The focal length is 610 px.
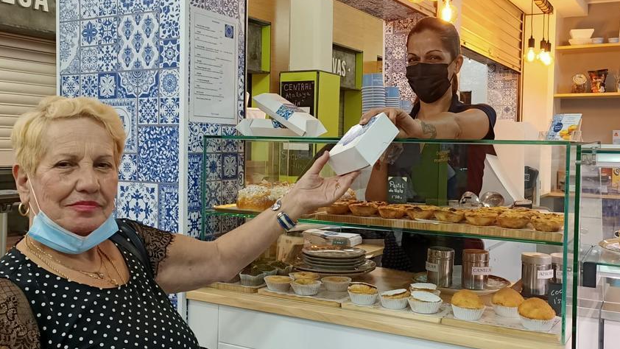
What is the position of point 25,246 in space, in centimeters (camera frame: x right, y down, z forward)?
(-67, 17, 143)

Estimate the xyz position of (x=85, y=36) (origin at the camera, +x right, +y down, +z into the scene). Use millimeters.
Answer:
(-993, -609, 2651)

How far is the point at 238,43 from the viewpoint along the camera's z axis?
2652 millimetres

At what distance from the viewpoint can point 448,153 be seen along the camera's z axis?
6.15 ft

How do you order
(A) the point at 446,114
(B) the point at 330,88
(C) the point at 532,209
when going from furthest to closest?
1. (B) the point at 330,88
2. (A) the point at 446,114
3. (C) the point at 532,209

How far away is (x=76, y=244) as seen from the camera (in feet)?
4.77

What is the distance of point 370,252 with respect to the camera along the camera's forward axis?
2.31 m

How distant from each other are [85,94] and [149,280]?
1.31 meters

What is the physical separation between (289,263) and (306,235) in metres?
0.15

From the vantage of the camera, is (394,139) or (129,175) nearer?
(394,139)

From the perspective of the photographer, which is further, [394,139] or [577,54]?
[577,54]

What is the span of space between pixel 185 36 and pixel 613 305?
1.83m

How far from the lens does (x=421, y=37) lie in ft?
8.05

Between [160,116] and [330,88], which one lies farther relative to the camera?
[330,88]

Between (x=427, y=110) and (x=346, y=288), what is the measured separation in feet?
2.76

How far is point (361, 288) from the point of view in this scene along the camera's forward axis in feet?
6.92

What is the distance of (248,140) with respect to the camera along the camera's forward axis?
2381mm

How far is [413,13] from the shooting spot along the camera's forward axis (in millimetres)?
5074

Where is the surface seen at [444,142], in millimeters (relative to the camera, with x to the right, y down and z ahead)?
(416, -99, 1875)

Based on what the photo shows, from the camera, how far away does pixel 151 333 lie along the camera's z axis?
146 centimetres

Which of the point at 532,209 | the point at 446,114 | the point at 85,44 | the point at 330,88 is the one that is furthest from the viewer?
the point at 330,88

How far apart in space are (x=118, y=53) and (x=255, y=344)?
4.36ft

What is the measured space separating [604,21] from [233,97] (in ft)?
20.9
